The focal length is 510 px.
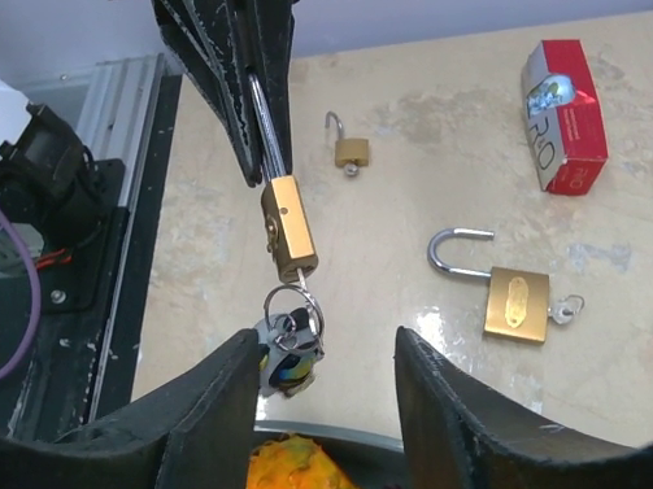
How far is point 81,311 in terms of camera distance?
19.74 inches

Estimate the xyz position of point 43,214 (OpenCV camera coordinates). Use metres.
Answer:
(-0.267, -0.028, 0.483)

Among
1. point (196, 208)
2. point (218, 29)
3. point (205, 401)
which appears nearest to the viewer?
point (205, 401)

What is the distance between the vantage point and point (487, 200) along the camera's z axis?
20.45 inches

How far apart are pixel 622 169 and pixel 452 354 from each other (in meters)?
0.272

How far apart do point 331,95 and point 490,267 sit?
0.298 meters

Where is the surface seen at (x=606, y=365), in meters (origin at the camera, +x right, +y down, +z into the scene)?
(0.231, 0.099, 0.410)

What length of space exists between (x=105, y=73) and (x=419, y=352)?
72.9cm

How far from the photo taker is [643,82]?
58.3 centimetres

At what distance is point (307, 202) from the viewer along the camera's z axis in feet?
1.797

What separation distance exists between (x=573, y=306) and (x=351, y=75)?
0.387 metres

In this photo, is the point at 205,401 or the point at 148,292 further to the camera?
the point at 148,292

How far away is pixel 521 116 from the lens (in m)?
0.577

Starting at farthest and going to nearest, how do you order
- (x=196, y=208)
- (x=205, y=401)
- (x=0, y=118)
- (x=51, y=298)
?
(x=196, y=208)
(x=51, y=298)
(x=0, y=118)
(x=205, y=401)

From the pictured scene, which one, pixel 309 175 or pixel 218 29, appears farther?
pixel 309 175

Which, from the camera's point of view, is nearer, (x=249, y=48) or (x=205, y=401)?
(x=205, y=401)

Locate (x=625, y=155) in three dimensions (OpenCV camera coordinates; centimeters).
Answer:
(30.9, -9.3, 52.8)

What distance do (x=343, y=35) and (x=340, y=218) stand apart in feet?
0.971

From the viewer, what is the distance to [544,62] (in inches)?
22.06

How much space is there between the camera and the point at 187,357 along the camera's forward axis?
465mm

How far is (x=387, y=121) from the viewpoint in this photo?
60.0 cm

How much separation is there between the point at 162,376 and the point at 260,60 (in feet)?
1.188

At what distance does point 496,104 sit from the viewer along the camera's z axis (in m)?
0.593
